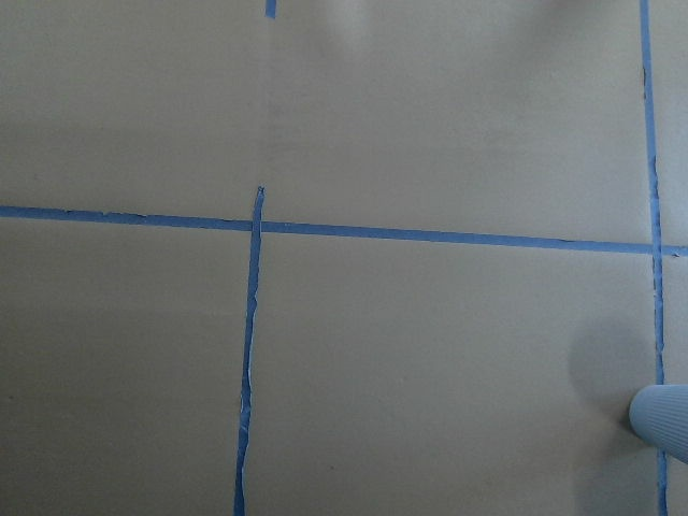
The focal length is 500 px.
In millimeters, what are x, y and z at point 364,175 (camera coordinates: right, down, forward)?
(19, -81, 478)

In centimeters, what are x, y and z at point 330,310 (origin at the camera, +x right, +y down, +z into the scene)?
(-1.3, 4.5, 45.9)

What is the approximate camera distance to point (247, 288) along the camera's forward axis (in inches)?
17.79

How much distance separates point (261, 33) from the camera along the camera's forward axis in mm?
481

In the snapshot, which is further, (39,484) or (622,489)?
(622,489)

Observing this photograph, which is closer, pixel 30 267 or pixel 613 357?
pixel 30 267

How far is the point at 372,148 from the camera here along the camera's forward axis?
48.1cm

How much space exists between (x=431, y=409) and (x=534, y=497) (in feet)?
0.416

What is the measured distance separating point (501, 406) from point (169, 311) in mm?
316

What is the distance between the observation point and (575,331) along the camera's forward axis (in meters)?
0.486

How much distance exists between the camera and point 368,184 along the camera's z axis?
477mm

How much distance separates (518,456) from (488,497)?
4.6 centimetres

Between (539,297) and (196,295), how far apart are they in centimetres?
32.3

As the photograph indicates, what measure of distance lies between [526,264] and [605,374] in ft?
0.430

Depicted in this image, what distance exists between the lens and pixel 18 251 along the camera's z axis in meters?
0.432

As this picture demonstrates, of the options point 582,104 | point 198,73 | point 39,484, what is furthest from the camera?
point 582,104

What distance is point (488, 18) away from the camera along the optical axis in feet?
1.682

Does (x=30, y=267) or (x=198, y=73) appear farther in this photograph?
(x=198, y=73)

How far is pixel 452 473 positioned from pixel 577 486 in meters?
0.123

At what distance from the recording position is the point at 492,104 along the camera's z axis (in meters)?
0.502

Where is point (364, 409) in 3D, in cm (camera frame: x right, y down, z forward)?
(1.8, 13.4, 45.3)

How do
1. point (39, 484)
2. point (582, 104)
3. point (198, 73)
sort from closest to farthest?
1. point (39, 484)
2. point (198, 73)
3. point (582, 104)

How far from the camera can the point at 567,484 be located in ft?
1.533
